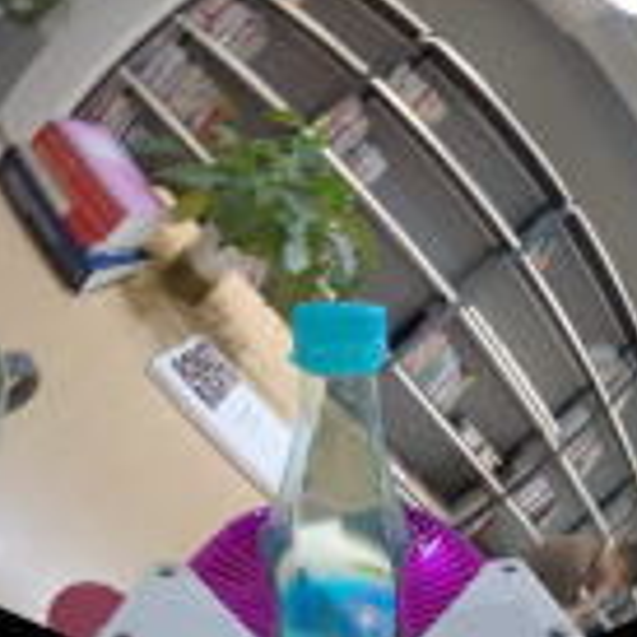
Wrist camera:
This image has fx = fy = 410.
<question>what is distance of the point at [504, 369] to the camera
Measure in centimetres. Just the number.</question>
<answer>188.3</answer>
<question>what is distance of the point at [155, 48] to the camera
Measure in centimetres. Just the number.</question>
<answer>179.4</answer>
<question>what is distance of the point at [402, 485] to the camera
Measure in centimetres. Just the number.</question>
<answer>192.5</answer>
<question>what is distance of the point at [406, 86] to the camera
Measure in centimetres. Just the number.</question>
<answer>175.2</answer>
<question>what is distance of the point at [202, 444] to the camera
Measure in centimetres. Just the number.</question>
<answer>44.2</answer>
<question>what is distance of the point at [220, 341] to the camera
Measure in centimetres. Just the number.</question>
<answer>69.0</answer>
